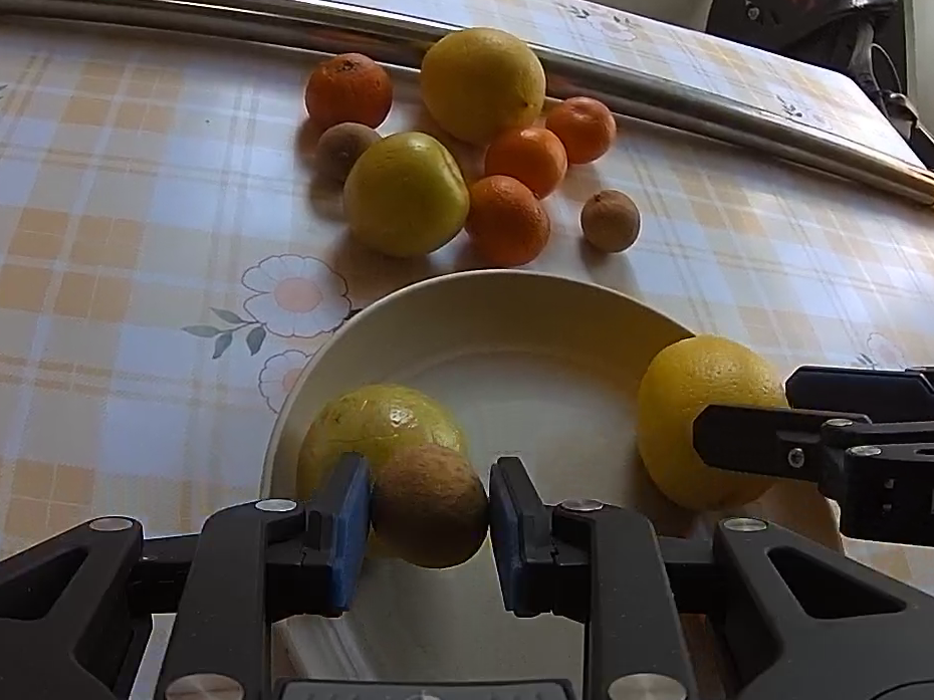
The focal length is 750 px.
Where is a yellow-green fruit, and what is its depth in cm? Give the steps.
Location: (480, 75)
Endpoints: (426, 108), (536, 56)
Size in pixels = sqrt((536 - 426)^2 + (108 - 56)^2) = 122 px
True size: about 5.7 cm
Depth = focal length * true size / size in pixels = 750 * 5.7 / 122 = 35.0 cm
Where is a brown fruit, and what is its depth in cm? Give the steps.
Location: (609, 220)
Endpoints: (610, 190), (610, 252)
Size in pixels = 252 - 190 = 62 px
True size: about 2.8 cm
Depth = focal length * true size / size in pixels = 750 * 2.8 / 62 = 33.9 cm
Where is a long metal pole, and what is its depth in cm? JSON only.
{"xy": [157, 2], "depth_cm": 33.9}
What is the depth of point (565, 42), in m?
0.48
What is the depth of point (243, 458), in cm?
22.0
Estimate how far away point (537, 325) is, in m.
0.27
